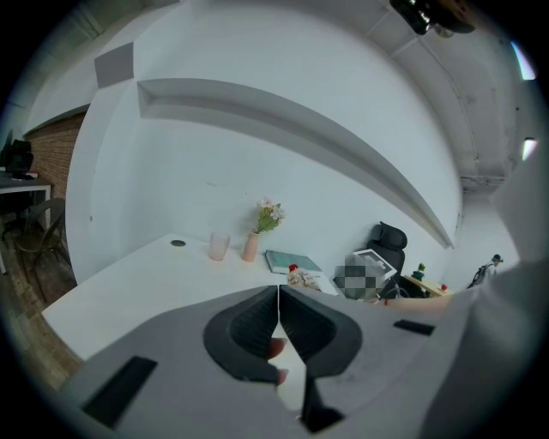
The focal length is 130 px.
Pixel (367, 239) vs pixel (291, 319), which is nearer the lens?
pixel (291, 319)

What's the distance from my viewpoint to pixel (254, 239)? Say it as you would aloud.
twenty-one inches

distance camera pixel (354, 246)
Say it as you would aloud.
thirty-one inches

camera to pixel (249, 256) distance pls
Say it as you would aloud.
twenty-one inches

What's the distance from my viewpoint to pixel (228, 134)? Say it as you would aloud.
twenty-two inches

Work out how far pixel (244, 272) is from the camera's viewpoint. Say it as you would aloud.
eighteen inches

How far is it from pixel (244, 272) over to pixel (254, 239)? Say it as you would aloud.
six inches

